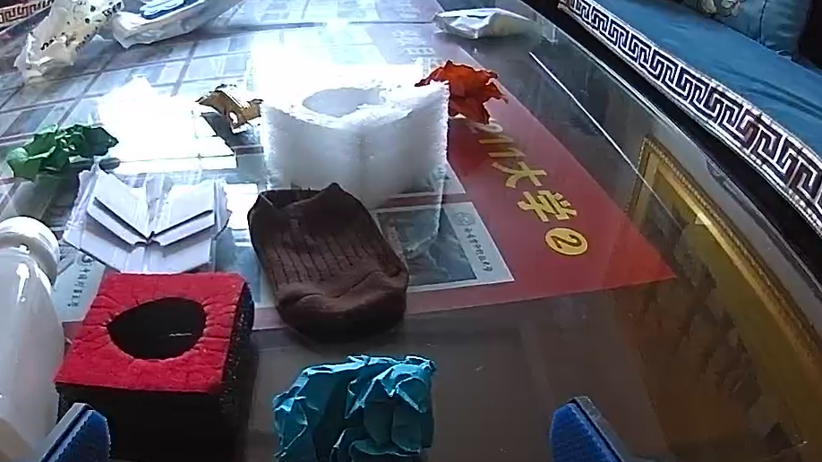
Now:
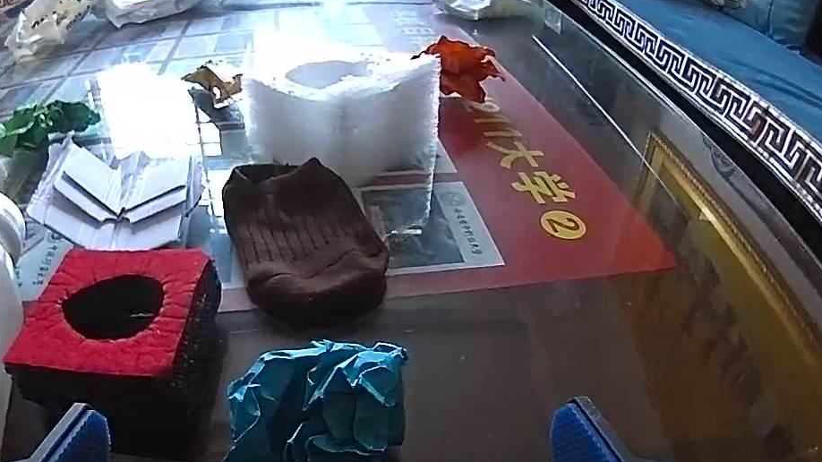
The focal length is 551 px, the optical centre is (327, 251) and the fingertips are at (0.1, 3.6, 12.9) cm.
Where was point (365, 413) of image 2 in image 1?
[401, 420]
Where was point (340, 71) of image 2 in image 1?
[355, 98]
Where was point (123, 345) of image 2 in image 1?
[171, 364]
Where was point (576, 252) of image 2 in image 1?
[579, 266]
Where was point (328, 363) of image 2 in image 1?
[366, 375]
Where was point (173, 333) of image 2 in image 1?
[218, 352]
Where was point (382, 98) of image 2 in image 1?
[397, 126]
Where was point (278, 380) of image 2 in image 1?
[322, 393]
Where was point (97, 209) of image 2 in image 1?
[128, 233]
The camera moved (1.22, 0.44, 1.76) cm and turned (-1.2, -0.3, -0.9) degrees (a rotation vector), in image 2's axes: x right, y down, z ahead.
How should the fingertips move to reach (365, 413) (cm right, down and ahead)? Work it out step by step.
In image 1: (401, 420)
Lens distortion: small
Corrected for the turn = (401, 420) rotated by (1.2, 0.3, 0.9) degrees = (401, 409)
Parallax in x = 401 - 365 = 36 px
Pixels from centre = 401 - 327 = 74 px
Depth = (focal length × move right - pixels from centre × move ahead) / parallax = (551 × 1.22 - 74 × 1.76) / 36 = (672.22 - 130.24) / 36 = 541.98 / 36 = 15.1 cm
Right of the camera ≈ 1.1 cm
Down from the camera ≈ 4.6 cm
Offset = (right, down, depth) - fingertips = (1.1, 4.6, 15.1) - (0.1, 3.6, 12.9) = (1.0, 1.0, 2.2) cm
Would the fingertips close on that exact spot? no
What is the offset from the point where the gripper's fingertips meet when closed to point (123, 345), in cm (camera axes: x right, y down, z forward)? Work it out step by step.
In image 1: (171, 364)
Lens distortion: too large to triangulate
Estimated depth ≈ 17.0 cm
Right of the camera ≈ -6.7 cm
Down from the camera ≈ 3.1 cm
Offset = (right, down, depth) - fingertips = (-6.7, 3.1, 17.0) - (0.1, 3.6, 12.9) = (-6.8, -0.5, 4.1) cm
Would the fingertips close on that exact spot? no
